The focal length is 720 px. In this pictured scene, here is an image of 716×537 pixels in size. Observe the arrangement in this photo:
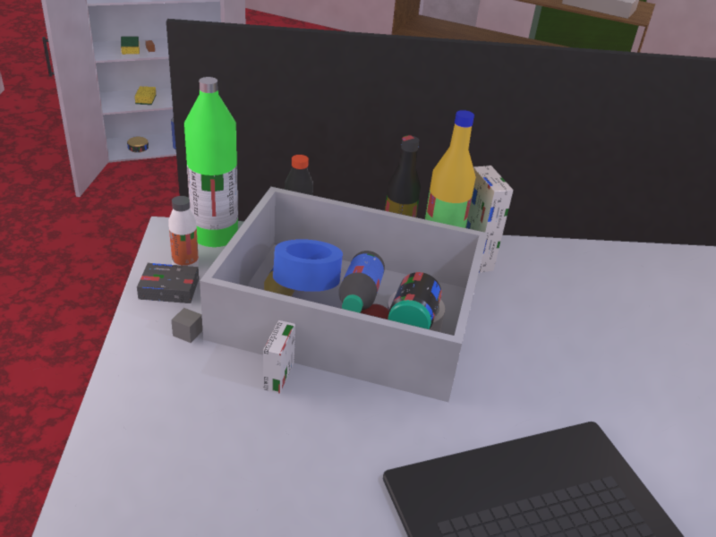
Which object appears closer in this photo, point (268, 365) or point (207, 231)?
point (268, 365)

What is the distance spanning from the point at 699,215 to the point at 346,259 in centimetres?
103.5

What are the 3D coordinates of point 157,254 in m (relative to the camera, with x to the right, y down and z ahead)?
(-0.369, -0.025, 1.328)

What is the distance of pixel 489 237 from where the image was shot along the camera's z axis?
1.317 m

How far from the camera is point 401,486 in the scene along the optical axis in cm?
94.8

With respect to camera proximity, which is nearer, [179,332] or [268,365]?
[268,365]

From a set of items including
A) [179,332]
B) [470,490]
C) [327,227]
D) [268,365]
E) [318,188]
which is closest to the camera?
[470,490]

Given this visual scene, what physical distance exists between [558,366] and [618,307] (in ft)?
0.725

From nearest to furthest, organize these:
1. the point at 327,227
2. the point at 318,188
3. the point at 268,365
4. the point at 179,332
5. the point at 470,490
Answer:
the point at 470,490 → the point at 268,365 → the point at 179,332 → the point at 327,227 → the point at 318,188

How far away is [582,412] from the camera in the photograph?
1097 millimetres

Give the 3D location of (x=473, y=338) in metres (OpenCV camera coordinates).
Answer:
(0.195, 0.118, 1.212)

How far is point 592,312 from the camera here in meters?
1.294

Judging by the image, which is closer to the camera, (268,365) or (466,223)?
(268,365)

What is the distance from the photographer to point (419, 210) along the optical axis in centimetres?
182.3

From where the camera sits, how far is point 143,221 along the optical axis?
2623 mm

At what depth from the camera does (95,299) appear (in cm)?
225.9

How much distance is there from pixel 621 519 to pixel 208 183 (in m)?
0.842

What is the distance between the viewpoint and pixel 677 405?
112.5 cm

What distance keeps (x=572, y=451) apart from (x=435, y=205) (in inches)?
19.12

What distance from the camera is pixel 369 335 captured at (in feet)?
3.467

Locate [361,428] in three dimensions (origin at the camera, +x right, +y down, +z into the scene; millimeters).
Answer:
(4, 229, 1037)

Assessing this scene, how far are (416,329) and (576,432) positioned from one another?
278 mm

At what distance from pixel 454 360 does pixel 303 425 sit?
0.235 meters
